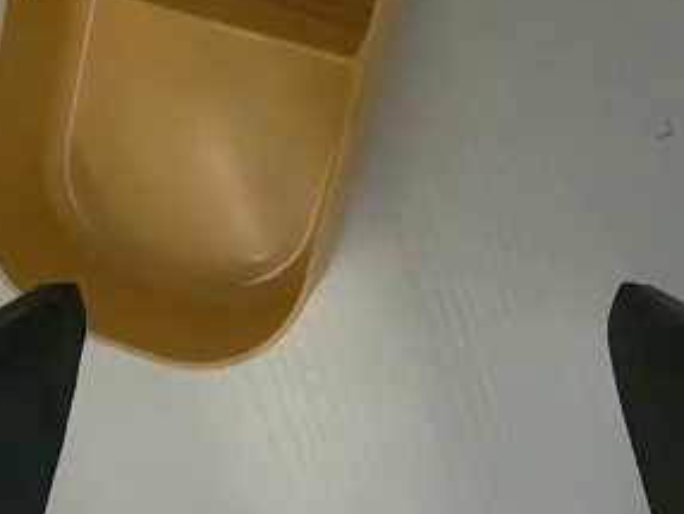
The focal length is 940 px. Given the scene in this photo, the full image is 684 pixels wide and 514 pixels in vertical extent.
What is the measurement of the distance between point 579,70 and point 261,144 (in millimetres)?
96

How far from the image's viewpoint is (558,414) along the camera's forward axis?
291 mm

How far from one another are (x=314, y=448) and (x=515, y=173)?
4.46 inches

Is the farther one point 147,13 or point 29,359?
point 147,13

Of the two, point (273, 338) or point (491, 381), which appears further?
point (491, 381)

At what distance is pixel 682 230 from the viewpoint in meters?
0.267

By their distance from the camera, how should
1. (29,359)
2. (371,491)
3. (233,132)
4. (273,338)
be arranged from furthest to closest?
(371,491), (233,132), (273,338), (29,359)

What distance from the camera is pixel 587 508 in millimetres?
299

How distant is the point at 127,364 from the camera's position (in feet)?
1.047

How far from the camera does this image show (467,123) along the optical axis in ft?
0.888

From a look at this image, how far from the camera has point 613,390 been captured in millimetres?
286

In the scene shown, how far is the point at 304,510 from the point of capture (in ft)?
1.053

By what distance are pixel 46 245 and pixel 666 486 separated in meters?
0.212

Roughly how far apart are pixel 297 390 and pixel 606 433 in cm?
9.8

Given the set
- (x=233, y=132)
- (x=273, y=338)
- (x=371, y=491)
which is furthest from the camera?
(x=371, y=491)

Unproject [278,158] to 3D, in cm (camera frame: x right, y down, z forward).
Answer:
(-1.9, -3.0, 28.4)

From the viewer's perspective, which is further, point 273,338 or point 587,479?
point 587,479

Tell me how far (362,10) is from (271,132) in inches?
1.81

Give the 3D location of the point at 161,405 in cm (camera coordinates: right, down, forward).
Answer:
(-6.1, 4.9, 32.1)

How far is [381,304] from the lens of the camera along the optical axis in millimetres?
293

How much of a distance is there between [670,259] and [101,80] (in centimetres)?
17.9

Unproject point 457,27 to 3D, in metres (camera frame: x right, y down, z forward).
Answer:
(0.033, -0.066, 0.263)

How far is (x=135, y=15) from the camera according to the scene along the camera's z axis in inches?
11.01
